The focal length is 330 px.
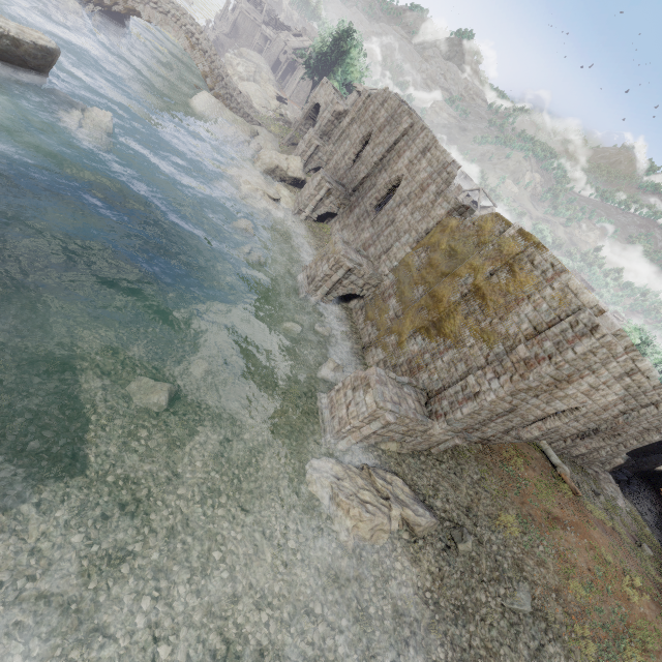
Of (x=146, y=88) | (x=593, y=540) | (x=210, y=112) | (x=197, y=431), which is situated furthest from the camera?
(x=210, y=112)

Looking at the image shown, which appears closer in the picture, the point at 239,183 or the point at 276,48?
the point at 239,183

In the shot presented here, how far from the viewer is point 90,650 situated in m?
6.42

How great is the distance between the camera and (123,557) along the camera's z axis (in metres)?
7.62

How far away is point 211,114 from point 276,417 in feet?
103

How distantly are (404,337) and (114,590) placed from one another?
13581 mm

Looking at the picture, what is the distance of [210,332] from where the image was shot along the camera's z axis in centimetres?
1420

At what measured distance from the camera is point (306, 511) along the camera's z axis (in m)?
10.8

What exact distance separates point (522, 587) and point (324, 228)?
24.3 metres

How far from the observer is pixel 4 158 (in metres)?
13.4

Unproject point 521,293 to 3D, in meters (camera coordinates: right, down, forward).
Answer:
(7.54, -1.49, 13.07)

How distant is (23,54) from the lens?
1444cm

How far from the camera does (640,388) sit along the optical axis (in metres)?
14.3

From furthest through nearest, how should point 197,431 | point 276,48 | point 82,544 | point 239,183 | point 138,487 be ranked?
1. point 276,48
2. point 239,183
3. point 197,431
4. point 138,487
5. point 82,544

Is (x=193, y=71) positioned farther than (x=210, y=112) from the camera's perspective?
Yes

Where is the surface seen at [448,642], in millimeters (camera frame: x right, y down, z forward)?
(3583, 9518, 10102)

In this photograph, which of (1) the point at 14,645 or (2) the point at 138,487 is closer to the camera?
(1) the point at 14,645

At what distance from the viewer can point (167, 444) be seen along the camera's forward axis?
9.94 m

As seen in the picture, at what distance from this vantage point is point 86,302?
460 inches

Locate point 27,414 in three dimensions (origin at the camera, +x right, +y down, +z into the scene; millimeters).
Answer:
(-7674, 2105, 8367)

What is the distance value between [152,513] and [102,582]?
1587 mm

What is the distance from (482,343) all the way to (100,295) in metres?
14.9

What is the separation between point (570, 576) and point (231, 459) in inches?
554
